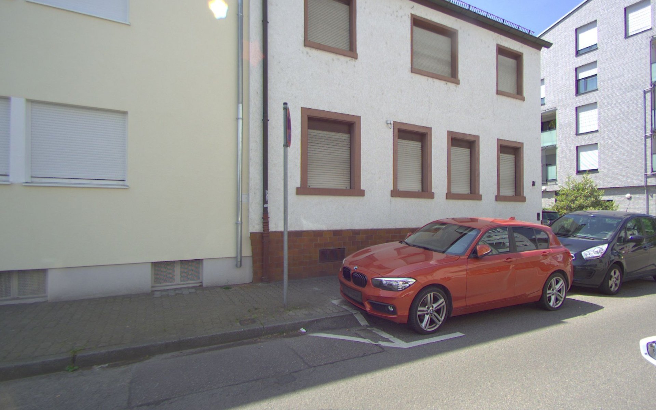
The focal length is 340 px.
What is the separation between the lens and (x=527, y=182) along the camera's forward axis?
1119cm

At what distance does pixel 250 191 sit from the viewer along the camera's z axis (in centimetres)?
679

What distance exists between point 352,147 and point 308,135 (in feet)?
3.60

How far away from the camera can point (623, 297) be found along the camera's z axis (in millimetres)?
6450

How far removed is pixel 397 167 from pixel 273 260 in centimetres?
399

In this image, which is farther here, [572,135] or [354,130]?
[572,135]

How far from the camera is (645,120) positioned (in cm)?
2195

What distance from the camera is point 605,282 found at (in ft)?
21.9

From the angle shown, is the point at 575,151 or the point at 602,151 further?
the point at 575,151

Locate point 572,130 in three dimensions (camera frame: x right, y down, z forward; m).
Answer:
(18.57, -5.64, 25.78)

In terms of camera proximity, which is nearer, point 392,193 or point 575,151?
point 392,193

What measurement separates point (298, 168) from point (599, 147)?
2637cm

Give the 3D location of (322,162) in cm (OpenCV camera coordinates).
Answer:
(-19, -99, 775)

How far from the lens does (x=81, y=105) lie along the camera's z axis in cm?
558

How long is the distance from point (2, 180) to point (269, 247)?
14.3 ft

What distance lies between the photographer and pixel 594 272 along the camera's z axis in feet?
22.1

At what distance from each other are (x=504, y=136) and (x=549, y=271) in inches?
244

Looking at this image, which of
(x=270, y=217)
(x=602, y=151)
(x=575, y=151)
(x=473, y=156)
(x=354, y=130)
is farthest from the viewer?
(x=575, y=151)

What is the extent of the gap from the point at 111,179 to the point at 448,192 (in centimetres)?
799

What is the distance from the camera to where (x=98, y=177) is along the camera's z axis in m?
5.80

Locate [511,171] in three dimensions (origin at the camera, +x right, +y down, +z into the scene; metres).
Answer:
(5.93, -1.13, 11.03)

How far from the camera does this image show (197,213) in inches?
253

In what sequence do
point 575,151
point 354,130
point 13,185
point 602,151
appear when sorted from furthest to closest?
point 575,151
point 602,151
point 354,130
point 13,185
